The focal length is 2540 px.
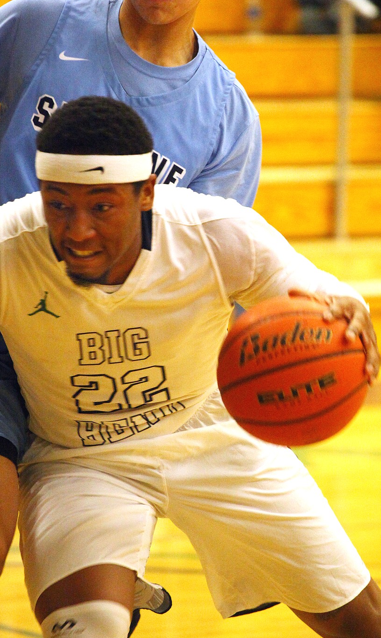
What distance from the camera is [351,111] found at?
1640 centimetres

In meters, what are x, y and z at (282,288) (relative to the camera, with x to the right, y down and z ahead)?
(0.19, -0.06, 5.14)

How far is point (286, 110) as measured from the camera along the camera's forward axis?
16016 mm

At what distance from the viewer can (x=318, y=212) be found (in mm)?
15421

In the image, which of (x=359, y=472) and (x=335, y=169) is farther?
(x=335, y=169)

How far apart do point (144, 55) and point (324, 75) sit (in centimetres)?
1120

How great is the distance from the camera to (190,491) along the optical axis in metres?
5.48

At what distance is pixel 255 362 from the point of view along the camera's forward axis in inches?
198

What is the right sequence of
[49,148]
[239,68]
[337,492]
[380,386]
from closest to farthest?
[49,148]
[337,492]
[380,386]
[239,68]

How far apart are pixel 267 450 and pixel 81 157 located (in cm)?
119

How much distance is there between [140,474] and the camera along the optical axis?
5446 mm

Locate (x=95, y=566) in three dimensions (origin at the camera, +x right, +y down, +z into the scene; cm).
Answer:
(-19, 49, 503)

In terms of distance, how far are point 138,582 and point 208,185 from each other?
102cm

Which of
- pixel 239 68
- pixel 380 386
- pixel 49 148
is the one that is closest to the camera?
pixel 49 148

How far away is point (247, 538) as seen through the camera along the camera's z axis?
18.0 ft

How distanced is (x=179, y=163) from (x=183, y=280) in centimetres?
63

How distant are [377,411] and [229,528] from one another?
737cm

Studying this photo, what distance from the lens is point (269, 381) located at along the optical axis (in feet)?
16.4

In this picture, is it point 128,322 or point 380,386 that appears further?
point 380,386

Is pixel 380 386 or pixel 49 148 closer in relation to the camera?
pixel 49 148

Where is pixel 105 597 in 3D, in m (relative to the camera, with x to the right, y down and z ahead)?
(-0.17, 0.54, 4.93)

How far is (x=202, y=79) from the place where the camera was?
19.1ft

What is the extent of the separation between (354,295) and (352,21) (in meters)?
10.5
